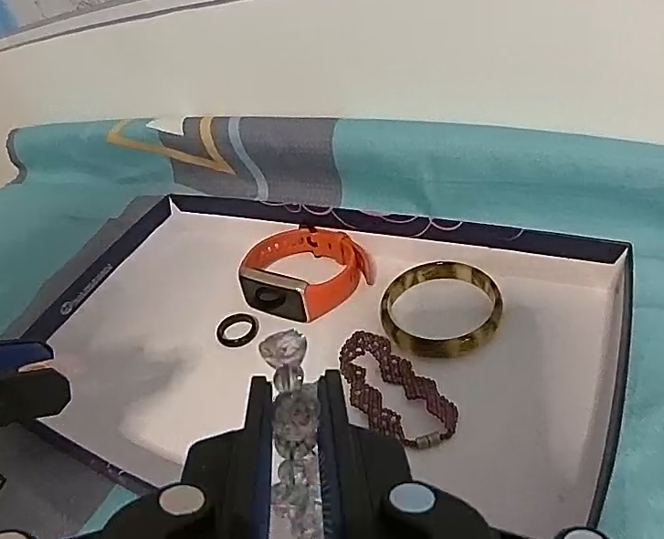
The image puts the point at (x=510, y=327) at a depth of 26 centimetres.
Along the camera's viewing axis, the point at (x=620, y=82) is 28 centimetres out.
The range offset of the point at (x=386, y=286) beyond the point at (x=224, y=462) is 21 centimetres.
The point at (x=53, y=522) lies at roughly 22 centimetres from the camera.
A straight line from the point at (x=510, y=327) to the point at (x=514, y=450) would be 7 centimetres long.
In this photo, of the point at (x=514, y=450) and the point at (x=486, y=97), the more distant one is the point at (x=486, y=97).
